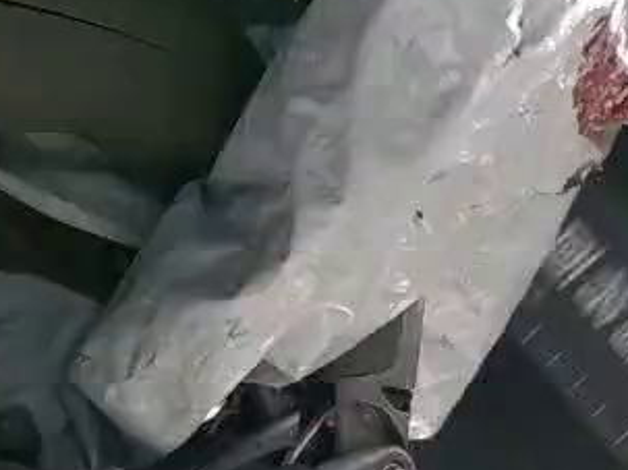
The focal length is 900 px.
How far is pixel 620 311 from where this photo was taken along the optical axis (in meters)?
0.253

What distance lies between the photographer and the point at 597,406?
0.820 feet

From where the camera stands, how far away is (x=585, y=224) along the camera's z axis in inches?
10.37

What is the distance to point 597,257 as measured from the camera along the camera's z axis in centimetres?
25.9

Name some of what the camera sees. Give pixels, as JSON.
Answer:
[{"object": "parcel", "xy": [440, 131]}]
